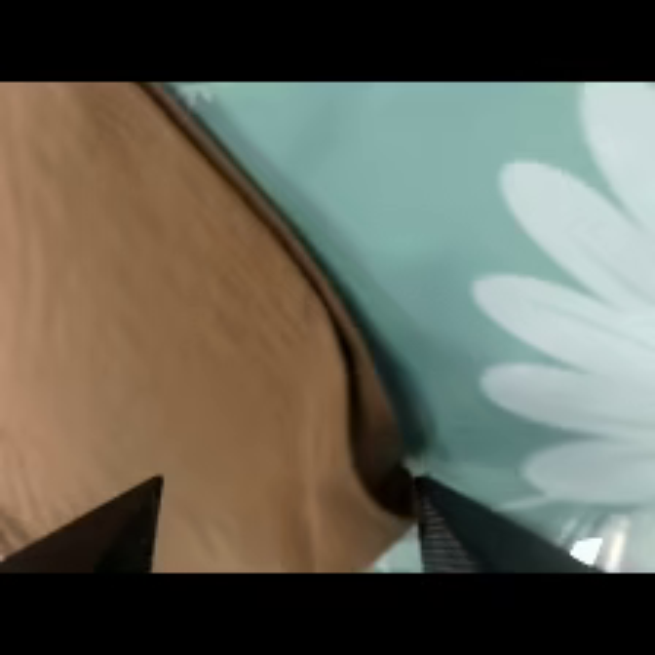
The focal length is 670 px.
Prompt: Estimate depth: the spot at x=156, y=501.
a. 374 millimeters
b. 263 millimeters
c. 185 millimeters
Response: c.

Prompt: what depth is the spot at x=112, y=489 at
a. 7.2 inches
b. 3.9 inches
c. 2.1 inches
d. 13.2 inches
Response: d.

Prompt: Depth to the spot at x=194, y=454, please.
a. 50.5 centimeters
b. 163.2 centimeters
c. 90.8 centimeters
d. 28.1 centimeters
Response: d.

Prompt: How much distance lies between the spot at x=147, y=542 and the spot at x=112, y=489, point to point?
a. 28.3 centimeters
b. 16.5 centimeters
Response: b.

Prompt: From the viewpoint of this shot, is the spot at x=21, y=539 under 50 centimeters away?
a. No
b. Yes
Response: b.

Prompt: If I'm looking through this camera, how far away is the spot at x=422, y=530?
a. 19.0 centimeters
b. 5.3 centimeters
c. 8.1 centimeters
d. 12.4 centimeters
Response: a.

